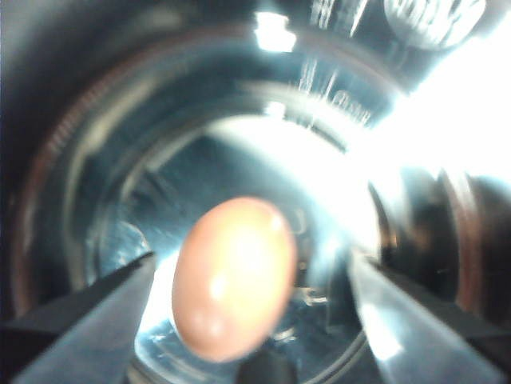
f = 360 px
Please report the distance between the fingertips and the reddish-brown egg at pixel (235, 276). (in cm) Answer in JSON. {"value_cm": 1.8}
